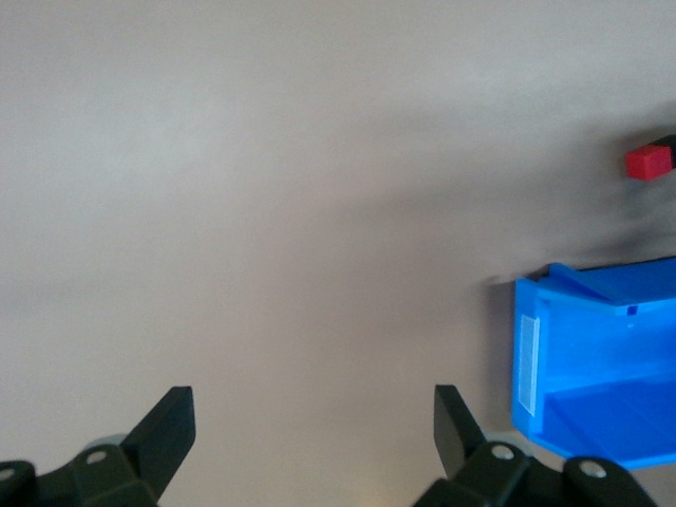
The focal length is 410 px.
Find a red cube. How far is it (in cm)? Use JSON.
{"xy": [649, 163], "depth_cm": 55.2}
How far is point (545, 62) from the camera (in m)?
0.525
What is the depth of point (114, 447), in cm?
11.0
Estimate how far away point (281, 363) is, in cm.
61.5
